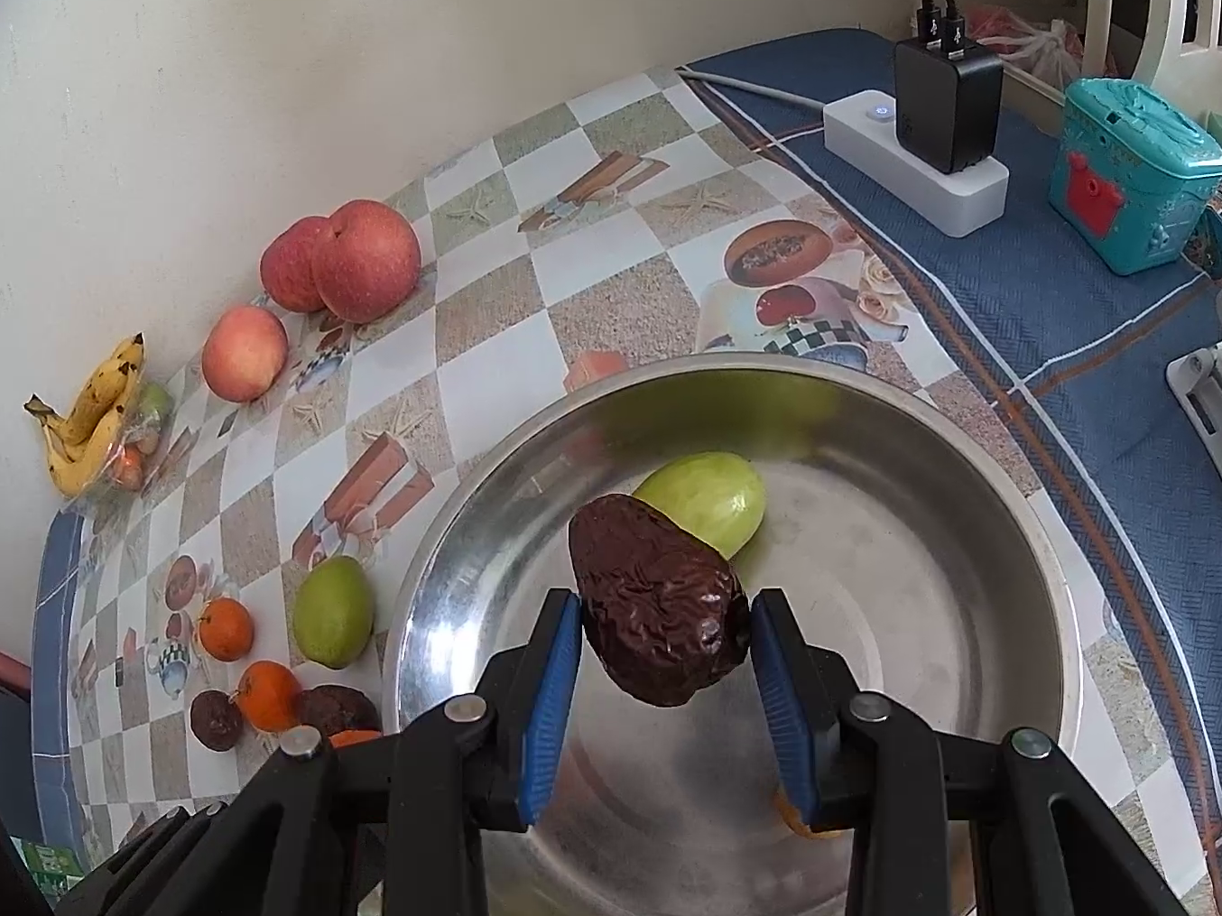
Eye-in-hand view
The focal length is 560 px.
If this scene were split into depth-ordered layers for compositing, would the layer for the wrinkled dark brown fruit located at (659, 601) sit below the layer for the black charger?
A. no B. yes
A
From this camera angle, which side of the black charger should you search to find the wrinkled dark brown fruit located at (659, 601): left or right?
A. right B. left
B
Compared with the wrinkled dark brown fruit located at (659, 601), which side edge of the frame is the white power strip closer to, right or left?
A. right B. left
A
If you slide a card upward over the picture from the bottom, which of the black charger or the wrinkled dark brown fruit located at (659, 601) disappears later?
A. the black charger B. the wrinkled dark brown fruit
A
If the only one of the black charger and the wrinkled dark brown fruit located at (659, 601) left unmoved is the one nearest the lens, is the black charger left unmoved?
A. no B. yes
A
